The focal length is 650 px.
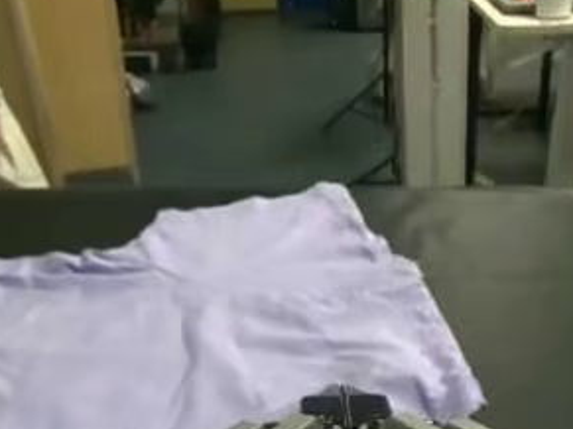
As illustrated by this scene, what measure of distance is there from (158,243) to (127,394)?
160mm

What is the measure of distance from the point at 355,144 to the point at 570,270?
9.367ft

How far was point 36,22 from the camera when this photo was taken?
7.473 ft

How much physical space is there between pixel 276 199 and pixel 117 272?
14.2cm

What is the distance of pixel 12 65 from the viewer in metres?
2.21

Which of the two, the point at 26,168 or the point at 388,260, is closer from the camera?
the point at 388,260

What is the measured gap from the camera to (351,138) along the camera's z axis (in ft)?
10.86

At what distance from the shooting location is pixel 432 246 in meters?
0.42

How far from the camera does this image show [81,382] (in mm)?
321

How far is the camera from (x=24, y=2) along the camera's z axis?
7.227 ft

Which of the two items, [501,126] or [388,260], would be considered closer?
[388,260]

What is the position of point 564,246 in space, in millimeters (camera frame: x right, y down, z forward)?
(180, 21, 411)

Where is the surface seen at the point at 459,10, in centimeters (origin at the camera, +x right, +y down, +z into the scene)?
(30.5, -35.6, 114.1)

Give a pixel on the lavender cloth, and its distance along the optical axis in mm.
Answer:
(54, 368), 333 mm

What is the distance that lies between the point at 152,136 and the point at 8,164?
2284 millimetres

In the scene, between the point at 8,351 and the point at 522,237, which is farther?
the point at 522,237

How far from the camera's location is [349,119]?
3.60 m

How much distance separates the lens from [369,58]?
4973 mm
